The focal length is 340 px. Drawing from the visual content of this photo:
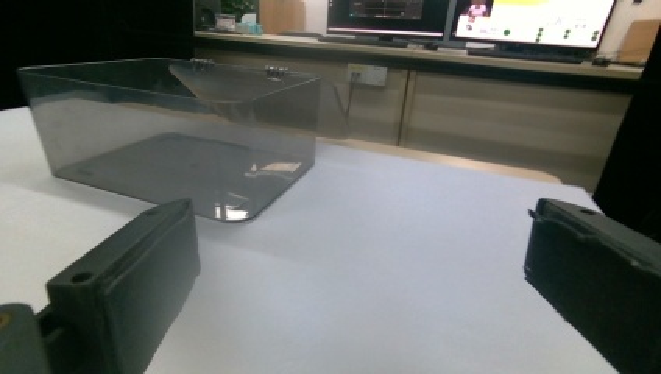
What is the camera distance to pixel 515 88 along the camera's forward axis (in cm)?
132.2

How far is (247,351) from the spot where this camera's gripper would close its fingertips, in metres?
0.11

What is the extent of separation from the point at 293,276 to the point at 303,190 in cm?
12.4

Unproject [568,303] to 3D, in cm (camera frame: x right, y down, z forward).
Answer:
(5.3, 2.6, 7.5)

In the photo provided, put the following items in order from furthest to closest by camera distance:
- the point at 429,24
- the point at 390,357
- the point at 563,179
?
the point at 429,24
the point at 563,179
the point at 390,357

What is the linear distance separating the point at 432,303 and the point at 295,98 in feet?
0.66

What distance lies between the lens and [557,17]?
1409mm

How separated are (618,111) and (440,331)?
1.49 metres

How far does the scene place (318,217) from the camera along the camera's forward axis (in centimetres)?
28.8

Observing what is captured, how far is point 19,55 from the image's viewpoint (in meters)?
1.22

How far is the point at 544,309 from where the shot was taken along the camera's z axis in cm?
20.6

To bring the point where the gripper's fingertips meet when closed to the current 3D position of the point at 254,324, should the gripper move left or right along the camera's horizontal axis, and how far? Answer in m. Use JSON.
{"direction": "left", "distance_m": 0.050}

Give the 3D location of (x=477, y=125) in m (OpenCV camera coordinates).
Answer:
(0.625, -0.257, 1.427)

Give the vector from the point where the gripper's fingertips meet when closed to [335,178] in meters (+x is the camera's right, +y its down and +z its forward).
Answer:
(-0.002, -0.015, 0.249)

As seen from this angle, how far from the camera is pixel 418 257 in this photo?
0.24 meters

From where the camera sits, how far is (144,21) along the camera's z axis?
4.347 ft

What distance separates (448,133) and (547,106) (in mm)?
381

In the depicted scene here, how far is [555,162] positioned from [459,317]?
58.10 inches

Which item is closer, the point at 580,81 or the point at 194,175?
the point at 194,175

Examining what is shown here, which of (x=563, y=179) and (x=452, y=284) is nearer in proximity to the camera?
(x=452, y=284)

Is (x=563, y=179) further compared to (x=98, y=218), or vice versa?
(x=563, y=179)

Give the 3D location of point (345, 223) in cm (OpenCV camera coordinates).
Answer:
(1.3, 3.1, 28.2)

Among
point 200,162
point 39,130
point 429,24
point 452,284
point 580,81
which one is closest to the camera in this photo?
point 452,284

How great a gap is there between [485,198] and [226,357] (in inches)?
10.91

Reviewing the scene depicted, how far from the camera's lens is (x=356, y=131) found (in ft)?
5.21

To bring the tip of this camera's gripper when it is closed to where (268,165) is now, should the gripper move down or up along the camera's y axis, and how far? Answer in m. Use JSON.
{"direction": "up", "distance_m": 0.023}

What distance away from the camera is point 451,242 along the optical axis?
26.5 centimetres
